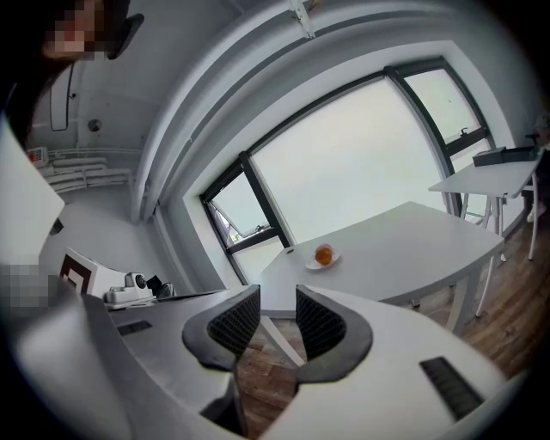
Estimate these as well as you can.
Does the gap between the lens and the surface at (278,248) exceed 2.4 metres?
no
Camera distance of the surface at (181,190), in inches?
roughly 56.8 inches
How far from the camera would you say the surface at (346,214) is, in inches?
roughly 41.8 inches
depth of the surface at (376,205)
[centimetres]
roughly 93.4 centimetres
